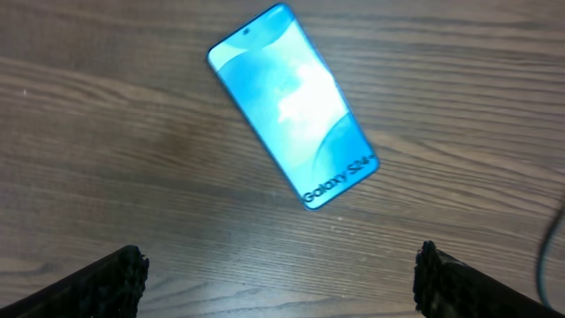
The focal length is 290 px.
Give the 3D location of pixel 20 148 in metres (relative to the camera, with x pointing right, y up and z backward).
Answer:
(-0.208, 0.009, -0.225)

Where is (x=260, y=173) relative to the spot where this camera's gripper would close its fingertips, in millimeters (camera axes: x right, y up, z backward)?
(-18, 22, -153)

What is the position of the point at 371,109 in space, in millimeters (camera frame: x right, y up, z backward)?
(76, 43, -247)

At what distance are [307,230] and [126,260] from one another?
0.19 m

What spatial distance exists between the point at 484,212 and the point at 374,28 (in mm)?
204

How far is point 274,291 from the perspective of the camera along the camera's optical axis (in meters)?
0.27

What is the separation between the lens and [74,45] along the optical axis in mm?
215

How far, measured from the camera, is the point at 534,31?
0.814ft

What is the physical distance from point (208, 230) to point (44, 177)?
5.46 inches

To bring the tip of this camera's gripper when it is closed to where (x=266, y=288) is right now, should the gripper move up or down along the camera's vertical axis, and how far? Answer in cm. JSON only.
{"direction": "down", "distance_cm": 8.7}

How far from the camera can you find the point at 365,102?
24.5 cm

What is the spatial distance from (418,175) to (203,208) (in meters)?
0.20

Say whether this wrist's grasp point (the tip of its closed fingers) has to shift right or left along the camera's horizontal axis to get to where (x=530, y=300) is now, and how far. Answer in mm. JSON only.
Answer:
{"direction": "right", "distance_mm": 54}

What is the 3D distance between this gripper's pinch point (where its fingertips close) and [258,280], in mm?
190

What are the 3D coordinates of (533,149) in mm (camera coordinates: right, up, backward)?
(238, 9, -269)

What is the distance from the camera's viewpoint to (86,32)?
0.704 feet

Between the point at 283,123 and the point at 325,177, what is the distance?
5.8 cm

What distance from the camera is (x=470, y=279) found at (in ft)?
0.23

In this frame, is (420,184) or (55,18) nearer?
(55,18)

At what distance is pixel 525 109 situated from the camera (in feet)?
0.86

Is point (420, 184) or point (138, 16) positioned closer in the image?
point (138, 16)

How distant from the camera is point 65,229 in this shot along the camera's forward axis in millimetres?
240

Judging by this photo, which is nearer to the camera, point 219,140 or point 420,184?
point 219,140

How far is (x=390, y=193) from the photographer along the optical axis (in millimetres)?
263

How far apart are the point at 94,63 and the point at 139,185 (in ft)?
0.33
